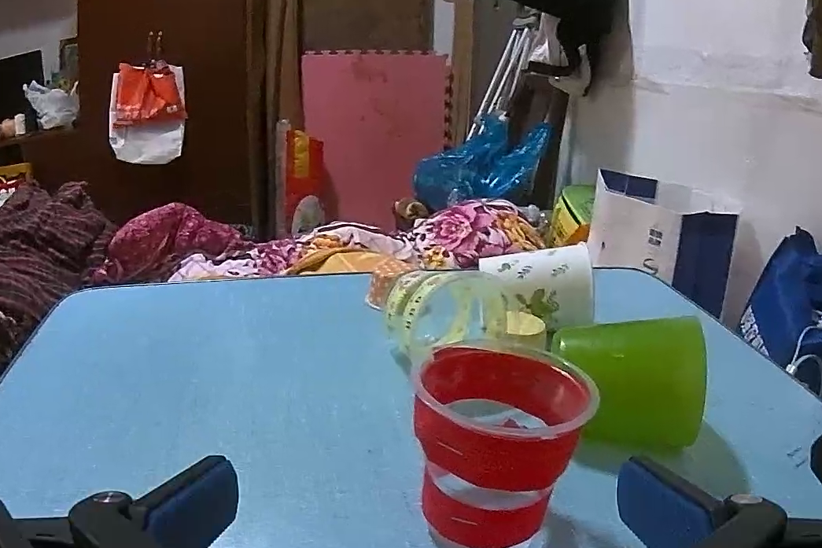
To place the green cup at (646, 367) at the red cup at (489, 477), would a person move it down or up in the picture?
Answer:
down
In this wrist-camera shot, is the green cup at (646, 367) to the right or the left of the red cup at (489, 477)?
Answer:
right
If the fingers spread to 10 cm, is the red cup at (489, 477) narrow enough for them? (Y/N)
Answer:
Y
